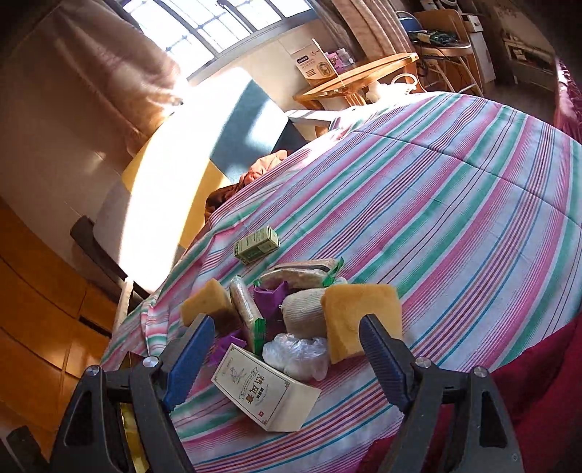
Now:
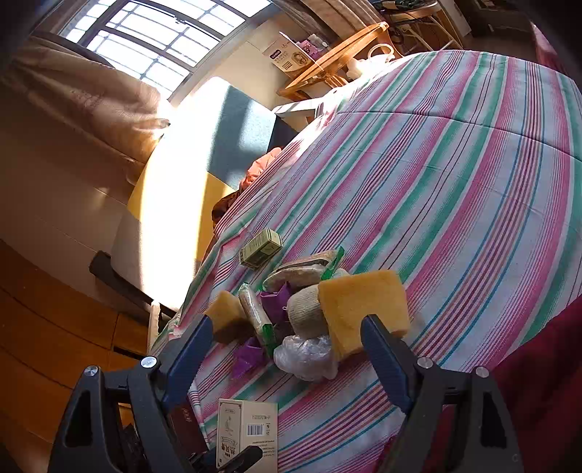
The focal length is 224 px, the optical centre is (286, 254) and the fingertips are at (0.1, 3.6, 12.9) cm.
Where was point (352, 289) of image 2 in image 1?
[358, 296]
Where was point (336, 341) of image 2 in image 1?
[337, 343]
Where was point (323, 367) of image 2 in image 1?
[315, 367]
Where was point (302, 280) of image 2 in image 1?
[299, 282]
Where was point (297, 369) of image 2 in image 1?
[288, 366]
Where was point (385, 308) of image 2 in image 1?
[383, 318]
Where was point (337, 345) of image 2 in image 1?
[336, 348]
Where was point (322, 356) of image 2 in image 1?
[316, 356]
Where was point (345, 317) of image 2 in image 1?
[349, 322]
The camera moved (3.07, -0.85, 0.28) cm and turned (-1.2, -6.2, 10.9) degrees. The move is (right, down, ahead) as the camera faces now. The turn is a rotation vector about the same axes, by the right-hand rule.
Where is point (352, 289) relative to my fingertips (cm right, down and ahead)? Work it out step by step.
Same point in image 1: (358, 296)
Lens distortion: small
With the camera's turn undone = (358, 296) rotated by (1.2, 6.2, -10.9) degrees = (392, 276)
Parallax in x = 392 − 352 = 40 px
Pixels from centre = 392 − 286 = 106 px
Depth = (focal length × move right − pixels from centre × move ahead) ÷ parallax = (224 × 3.07 − 106 × 0.28) ÷ 40 = (687.68 − 29.68) ÷ 40 = 658 ÷ 40 = 16.4 cm
Right of the camera ≈ 5.0 cm
Down from the camera ≈ 2.7 cm
Offset = (right, down, depth) − fingertips = (5.0, 2.7, 16.4) − (0.1, 3.6, 12.9) = (4.9, -0.9, 3.5) cm
Between the fingers? no
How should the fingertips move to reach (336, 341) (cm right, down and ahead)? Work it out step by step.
Same point in image 1: (337, 343)
Lens distortion: small
With the camera's turn undone = (337, 343) rotated by (1.2, 6.2, -10.9) degrees = (379, 327)
Parallax in x = 379 − 336 = 43 px
Pixels from centre = 379 − 286 = 93 px
Depth = (focal length × move right − pixels from centre × move ahead) ÷ parallax = (224 × 3.07 − 93 × 0.28) ÷ 43 = (687.68 − 26.04) ÷ 43 = 661.64 ÷ 43 = 15.4 cm
Right of the camera ≈ 3.7 cm
Down from the camera ≈ 6.5 cm
Offset = (right, down, depth) − fingertips = (3.7, 6.5, 15.4) − (0.1, 3.6, 12.9) = (3.6, 2.9, 2.5) cm
Between the fingers? no
